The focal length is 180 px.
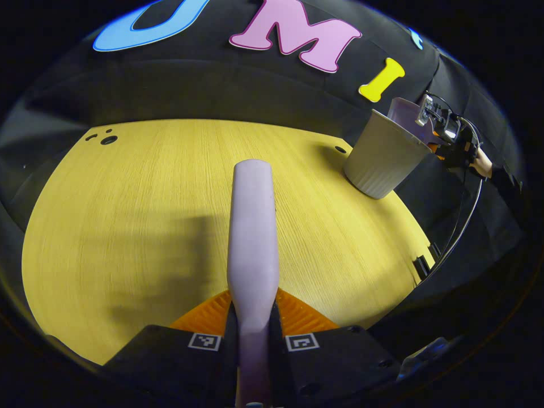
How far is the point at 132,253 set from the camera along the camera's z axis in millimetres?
194

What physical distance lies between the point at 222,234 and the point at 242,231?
0.556ft

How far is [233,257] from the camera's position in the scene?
0.342ft

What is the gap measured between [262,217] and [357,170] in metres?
0.44

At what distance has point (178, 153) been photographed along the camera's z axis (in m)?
0.36

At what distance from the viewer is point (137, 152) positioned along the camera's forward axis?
12.65 inches

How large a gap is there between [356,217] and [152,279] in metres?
0.42

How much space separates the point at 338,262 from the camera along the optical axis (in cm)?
30.1

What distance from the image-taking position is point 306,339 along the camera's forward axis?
0.199ft

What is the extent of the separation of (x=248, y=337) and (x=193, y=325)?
3.4 cm

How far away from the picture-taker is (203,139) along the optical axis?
0.42m

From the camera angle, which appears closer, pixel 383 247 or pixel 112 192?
pixel 112 192

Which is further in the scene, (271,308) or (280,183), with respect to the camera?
(280,183)

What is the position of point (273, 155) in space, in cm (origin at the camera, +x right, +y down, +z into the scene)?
(0.6, -14.3, 45.7)

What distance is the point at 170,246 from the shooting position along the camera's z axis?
0.23 m

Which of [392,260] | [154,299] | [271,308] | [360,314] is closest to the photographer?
[271,308]

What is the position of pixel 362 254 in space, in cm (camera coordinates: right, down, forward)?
(19.0, 11.6, 33.0)

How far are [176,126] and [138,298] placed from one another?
19.68 inches

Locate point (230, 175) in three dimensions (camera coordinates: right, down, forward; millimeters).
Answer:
(-83, -67, 360)

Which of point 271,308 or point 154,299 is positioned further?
point 154,299

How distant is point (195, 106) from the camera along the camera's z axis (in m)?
0.44

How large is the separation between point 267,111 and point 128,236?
1.818 ft

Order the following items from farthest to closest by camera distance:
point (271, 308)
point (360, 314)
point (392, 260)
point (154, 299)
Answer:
point (392, 260), point (360, 314), point (154, 299), point (271, 308)
